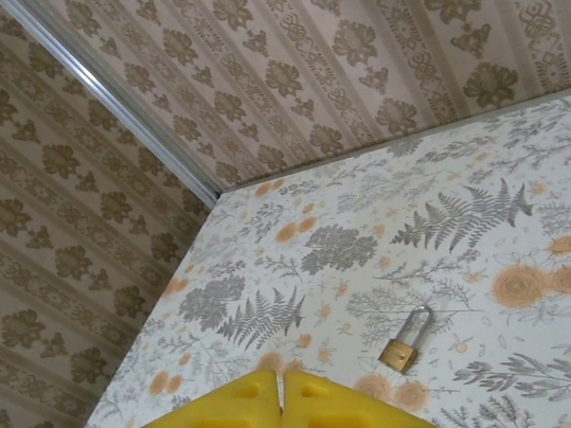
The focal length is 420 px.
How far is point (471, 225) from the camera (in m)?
0.459
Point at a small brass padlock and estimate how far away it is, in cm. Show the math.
Location: (397, 355)
Edge pixels: (391, 367), (428, 307)
Span in pixels = √((428 − 391)² + (367 − 307)²) = 70 px
Real span ≈ 7.3 cm
Depth = focal length × real span / span in pixels = 420 × 7.3 / 70 = 43.8 cm
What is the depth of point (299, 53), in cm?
63.9
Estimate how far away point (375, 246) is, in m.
0.532
